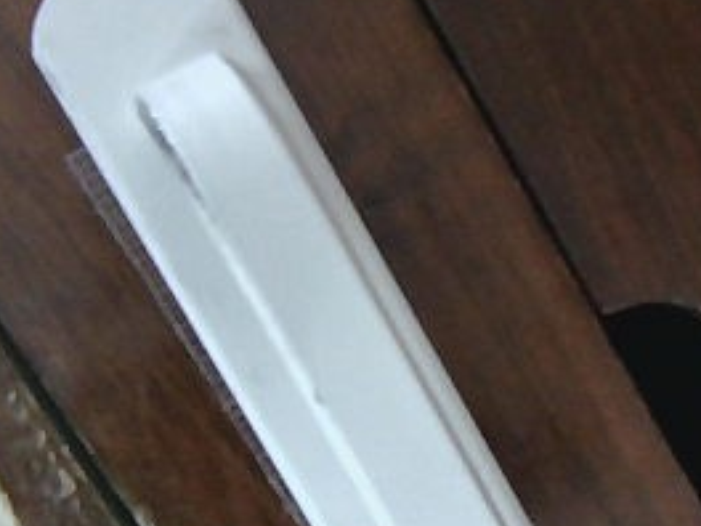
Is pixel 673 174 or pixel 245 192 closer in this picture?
pixel 245 192

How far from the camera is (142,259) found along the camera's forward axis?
0.623 feet

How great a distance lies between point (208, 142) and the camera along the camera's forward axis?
161 millimetres

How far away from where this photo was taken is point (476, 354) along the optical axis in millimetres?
198

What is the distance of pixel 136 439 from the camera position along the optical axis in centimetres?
19.1

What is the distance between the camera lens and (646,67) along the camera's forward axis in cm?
20.0

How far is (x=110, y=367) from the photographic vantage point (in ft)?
0.626

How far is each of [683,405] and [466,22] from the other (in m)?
0.072

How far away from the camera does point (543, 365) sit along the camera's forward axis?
7.83 inches

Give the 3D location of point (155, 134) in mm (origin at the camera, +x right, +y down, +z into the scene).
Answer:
(-24, -16, 165)

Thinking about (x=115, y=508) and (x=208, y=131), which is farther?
(x=115, y=508)

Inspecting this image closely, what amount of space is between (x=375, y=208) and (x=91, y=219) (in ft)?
0.137

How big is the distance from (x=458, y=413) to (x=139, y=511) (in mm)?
50

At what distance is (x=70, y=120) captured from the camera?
190mm

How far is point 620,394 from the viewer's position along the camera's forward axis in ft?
0.657

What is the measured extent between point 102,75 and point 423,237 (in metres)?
0.053

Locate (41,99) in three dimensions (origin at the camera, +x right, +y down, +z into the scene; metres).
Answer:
(-0.044, -0.024, 0.190)

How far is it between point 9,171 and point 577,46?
88 millimetres

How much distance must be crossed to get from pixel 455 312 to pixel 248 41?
2.04 inches

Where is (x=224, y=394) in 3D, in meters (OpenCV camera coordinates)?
(-0.019, 0.020, 0.191)

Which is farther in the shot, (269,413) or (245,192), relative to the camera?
(269,413)
